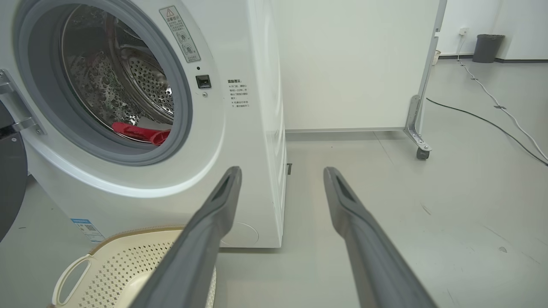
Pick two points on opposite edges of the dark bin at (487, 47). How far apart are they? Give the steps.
True size ≈ 22.0 cm
Edges: (476, 45), (498, 50)
Apparent size = √((498 - 476)² + (50 - 45)²) = 23 px
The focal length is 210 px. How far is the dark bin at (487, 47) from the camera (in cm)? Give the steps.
Depth = focal length · true size / apparent size = 210 · 22.0 / 23 = 200.9 cm
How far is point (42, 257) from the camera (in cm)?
59.4
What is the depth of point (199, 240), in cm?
6.4
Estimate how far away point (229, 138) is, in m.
0.366
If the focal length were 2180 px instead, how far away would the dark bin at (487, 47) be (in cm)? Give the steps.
Depth = focal length · true size / apparent size = 2180 · 22.0 / 23 = 2085.2 cm
